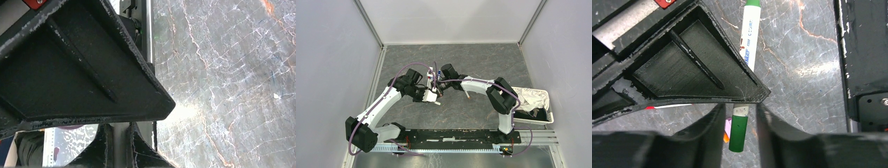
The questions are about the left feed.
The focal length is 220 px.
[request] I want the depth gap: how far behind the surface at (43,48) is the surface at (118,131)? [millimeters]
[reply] 31
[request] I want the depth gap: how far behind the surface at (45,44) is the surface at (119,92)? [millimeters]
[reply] 20
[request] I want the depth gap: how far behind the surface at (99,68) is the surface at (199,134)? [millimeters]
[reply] 167
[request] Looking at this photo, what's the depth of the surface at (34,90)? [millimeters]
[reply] 84
